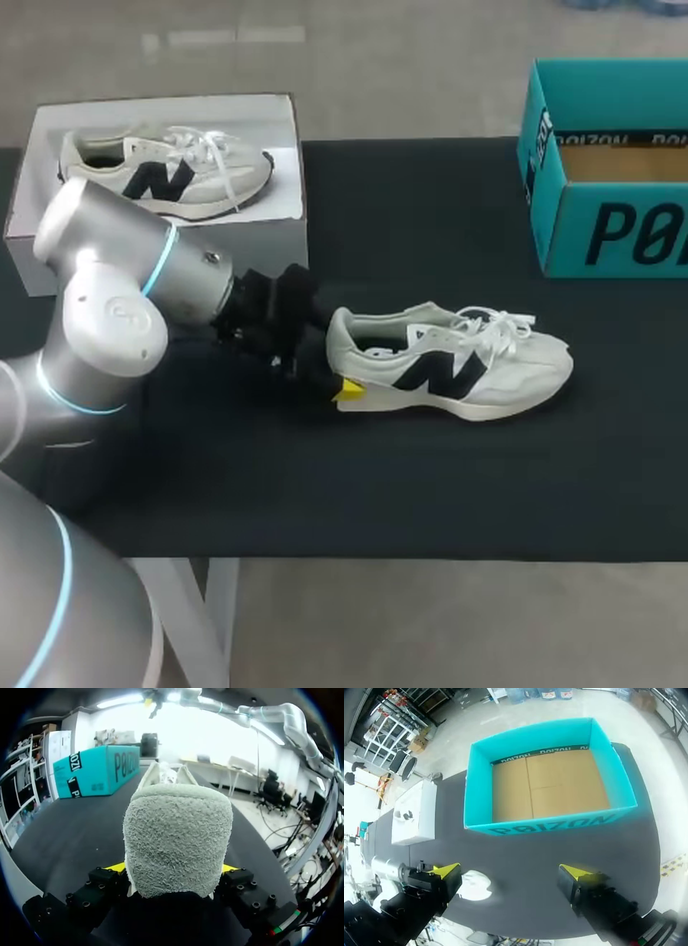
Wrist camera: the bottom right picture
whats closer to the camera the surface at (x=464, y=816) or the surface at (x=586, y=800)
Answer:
The surface at (x=464, y=816)
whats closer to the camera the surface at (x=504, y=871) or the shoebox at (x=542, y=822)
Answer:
The shoebox at (x=542, y=822)
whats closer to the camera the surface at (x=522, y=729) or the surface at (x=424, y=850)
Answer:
The surface at (x=522, y=729)
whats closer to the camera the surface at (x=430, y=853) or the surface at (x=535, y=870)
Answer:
The surface at (x=535, y=870)
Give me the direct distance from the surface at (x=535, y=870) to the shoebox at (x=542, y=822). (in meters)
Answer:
0.186 m
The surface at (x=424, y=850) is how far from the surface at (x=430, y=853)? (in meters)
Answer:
0.057 m
